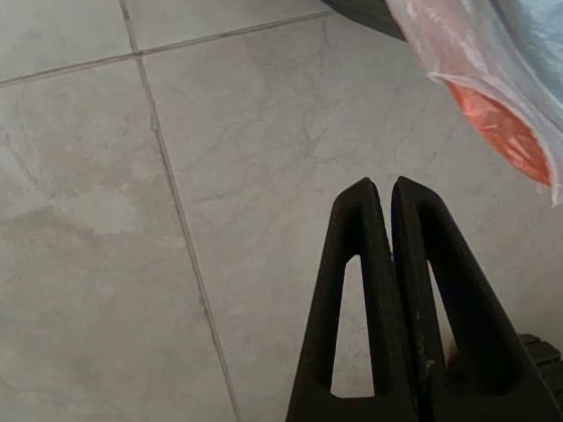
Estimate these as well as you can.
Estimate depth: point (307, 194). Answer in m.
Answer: about 0.443 meters
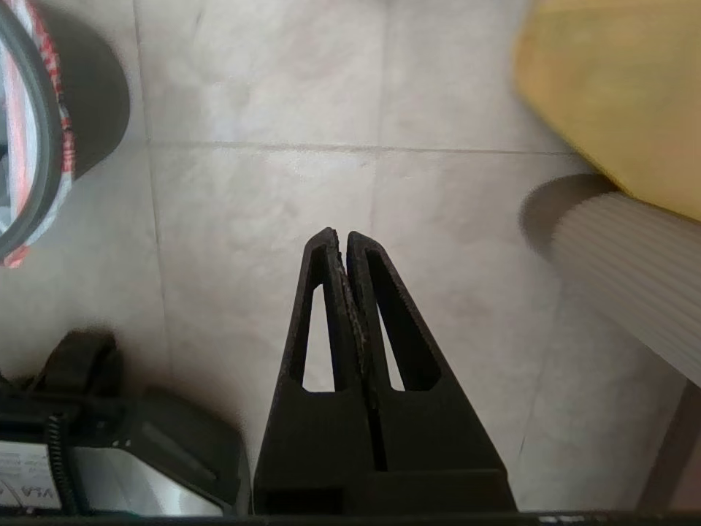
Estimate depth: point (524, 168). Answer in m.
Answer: about 0.673 meters
